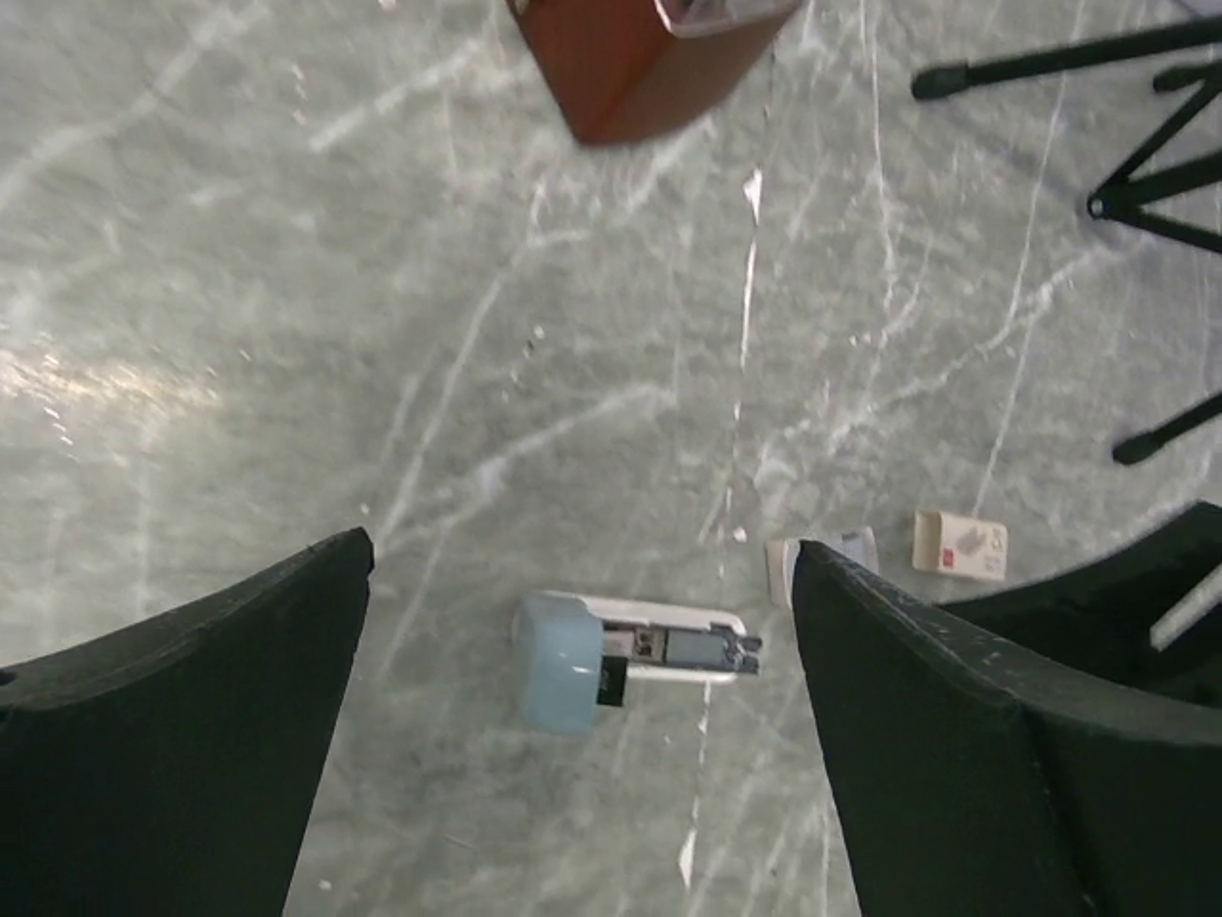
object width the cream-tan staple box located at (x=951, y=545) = 31 mm
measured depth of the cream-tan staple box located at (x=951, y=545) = 383 mm
